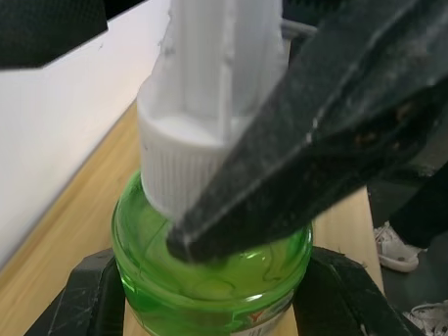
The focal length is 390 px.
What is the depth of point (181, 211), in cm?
6.1
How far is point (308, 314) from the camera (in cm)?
8.1
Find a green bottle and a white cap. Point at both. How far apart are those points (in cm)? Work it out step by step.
Green bottle: pixel (216, 309), depth: about 6.9 cm
White cap: pixel (220, 65), depth: about 5.3 cm
Offset in the image plane: about 3.7 cm
Depth offset = 6.9 - 5.3 = 1.6 cm
Straight-line distance = sqrt(offset in the image plane^2 + depth offset^2) = sqrt(3.7^2 + 1.6^2) = 4.0 cm
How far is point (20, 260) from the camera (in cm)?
32.0
